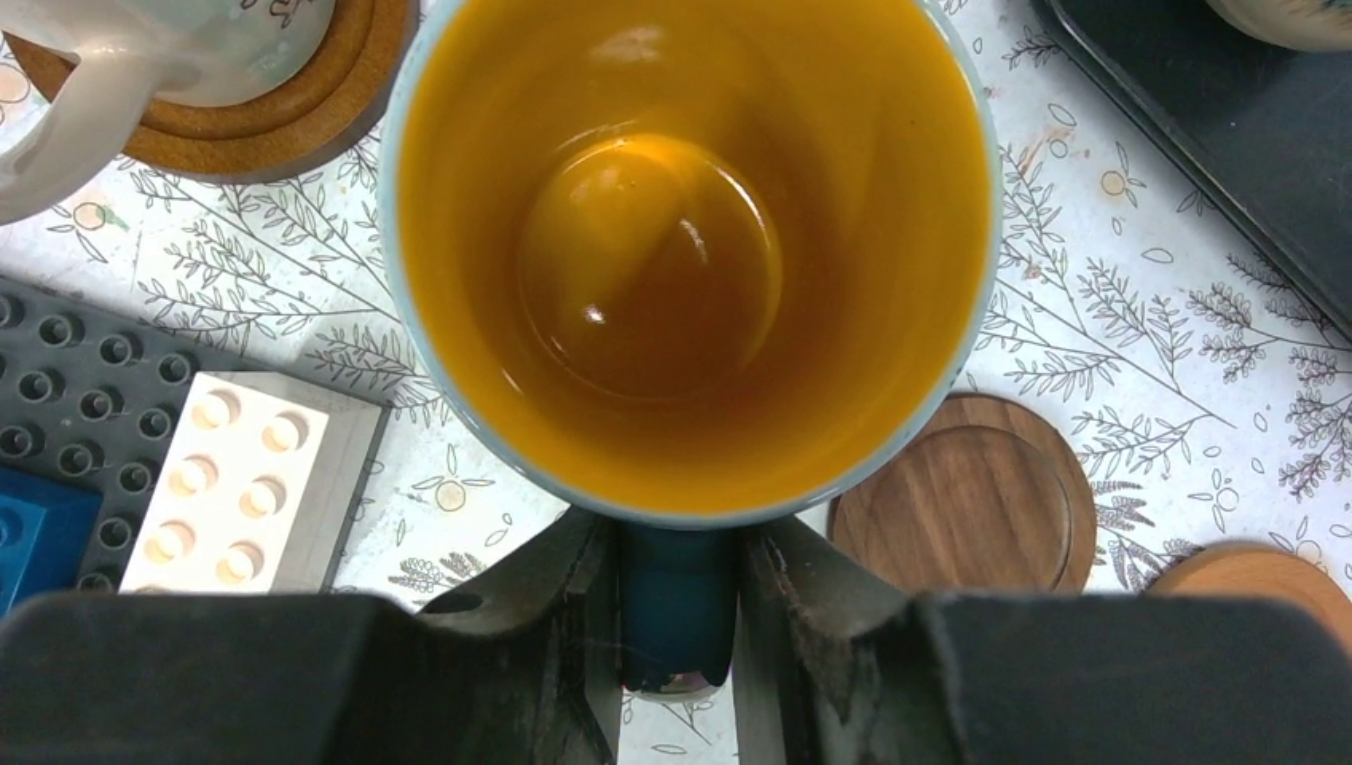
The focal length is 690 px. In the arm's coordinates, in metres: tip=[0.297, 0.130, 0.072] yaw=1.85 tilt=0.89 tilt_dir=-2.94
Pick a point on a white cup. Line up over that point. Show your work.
White cup: at (180, 51)
Going straight down, the gripper lands at: (678, 475)
Gap right in the picture: about -0.114 m
Gap up in the picture: about 0.097 m
Picture right, in the arm's axes = (cos(yaw), sin(yaw)) = (cos(1.85), sin(1.85)) = (-0.276, 0.961)
Picture up, in the arm's axes = (-sin(yaw), cos(yaw)) = (-0.961, -0.276)
Move = gap right * picture right + gap up * picture up = -0.114 * (-0.276, 0.961) + 0.097 * (-0.961, -0.276) = (-0.062, -0.136) m
Goal = tip + move = (0.297, 0.130) + (-0.062, -0.136) = (0.235, -0.006) m
Distance to move = sqrt((-0.062)^2 + (-0.136)^2) = 0.149 m
Lined up before moving (within 0.02 m)? 0.149 >= 0.02, so no
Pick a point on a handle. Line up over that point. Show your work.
Handle: at (62, 152)
Going straight down, the gripper lands at: (678, 475)
Gap right in the picture: about -0.115 m
Gap up in the picture: about 0.063 m
Picture right, in the arm's axes = (cos(yaw), sin(yaw)) = (cos(1.85), sin(1.85)) = (-0.276, 0.961)
Picture up, in the arm's axes = (-sin(yaw), cos(yaw)) = (-0.961, -0.276)
Move = gap right * picture right + gap up * picture up = -0.115 * (-0.276, 0.961) + 0.063 * (-0.961, -0.276) = (-0.029, -0.128) m
Goal = tip + move = (0.297, 0.130) + (-0.029, -0.128) = (0.268, 0.002) m
Distance to move = sqrt((-0.029)^2 + (-0.128)^2) = 0.131 m
Lined up before moving (within 0.02 m)? 0.131 >= 0.02, so no
